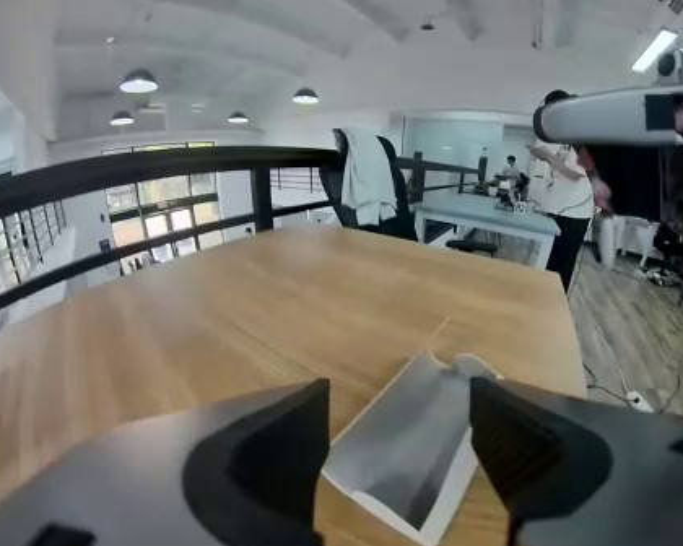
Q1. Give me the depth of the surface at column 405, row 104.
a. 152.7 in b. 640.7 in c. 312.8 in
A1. a.

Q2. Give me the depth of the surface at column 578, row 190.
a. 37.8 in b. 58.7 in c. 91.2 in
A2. a.

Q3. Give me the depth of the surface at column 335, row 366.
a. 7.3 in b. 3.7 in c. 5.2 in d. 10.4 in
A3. d.

